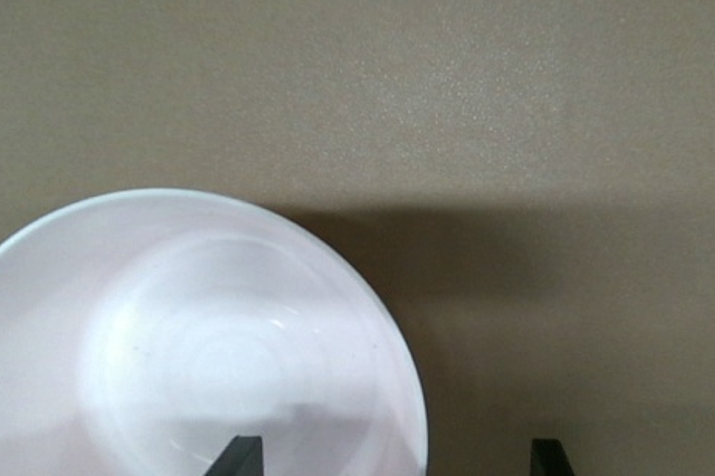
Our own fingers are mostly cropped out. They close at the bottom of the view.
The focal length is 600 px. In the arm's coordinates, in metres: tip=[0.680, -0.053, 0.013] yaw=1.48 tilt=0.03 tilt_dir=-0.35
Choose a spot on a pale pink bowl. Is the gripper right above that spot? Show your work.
Pale pink bowl: pixel (166, 368)
Spot straight below the gripper: (396, 461)
Offset right in the image ≈ -0.072 m
Offset up in the image ≈ 0.020 m
Image right, in the arm's axes = (cos(yaw), sin(yaw)) = (cos(1.48), sin(1.48)) = (0.091, 0.996)
Image up, in the arm's axes = (-sin(yaw), cos(yaw)) = (-0.996, 0.091)
Move = offset right × image right + offset up × image up = -0.072 × (0.091, 0.996) + 0.020 × (-0.996, 0.091) = (-0.026, -0.070) m
New position = tip + move = (0.680, -0.053) + (-0.026, -0.070) = (0.654, -0.123) m
Length of the move = √((-0.026)² + (-0.070)²) = 0.075 m
Lined up (within 0.02 m)? 0.075 ≥ 0.02, so no
